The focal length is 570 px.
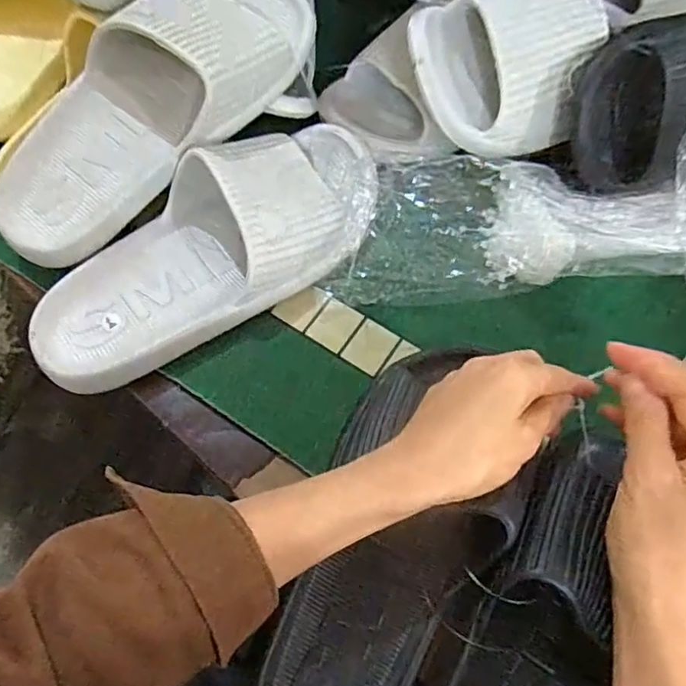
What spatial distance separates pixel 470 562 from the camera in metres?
0.324

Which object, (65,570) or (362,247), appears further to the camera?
(362,247)

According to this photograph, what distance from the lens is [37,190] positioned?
39.2 centimetres

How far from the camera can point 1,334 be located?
54.8cm

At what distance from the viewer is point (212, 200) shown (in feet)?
1.427

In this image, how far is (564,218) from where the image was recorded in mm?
424

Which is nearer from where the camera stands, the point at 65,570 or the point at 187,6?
the point at 65,570

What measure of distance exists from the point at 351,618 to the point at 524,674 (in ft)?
0.340

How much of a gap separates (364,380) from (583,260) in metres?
0.174

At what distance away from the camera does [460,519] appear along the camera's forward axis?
331 mm

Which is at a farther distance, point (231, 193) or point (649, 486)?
point (231, 193)

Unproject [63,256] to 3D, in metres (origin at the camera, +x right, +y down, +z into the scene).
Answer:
(-0.199, -0.061, 0.393)

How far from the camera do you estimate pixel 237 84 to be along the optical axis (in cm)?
39.7

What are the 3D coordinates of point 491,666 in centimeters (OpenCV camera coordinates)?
(8.5, 18.7, 31.9)

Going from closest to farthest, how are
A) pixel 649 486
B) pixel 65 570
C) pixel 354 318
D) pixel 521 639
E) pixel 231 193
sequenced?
pixel 65 570, pixel 649 486, pixel 521 639, pixel 231 193, pixel 354 318

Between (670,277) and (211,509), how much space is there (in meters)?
0.370

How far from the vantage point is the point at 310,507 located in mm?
272

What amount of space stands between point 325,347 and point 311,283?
0.160 feet

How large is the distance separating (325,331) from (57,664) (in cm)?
27.4

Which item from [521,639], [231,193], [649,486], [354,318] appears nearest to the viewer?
[649,486]

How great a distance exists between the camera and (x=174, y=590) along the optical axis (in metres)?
0.234

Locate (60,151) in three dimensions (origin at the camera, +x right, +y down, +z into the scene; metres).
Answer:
(-0.200, -0.134, 0.399)

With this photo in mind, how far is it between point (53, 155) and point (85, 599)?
12.30 inches
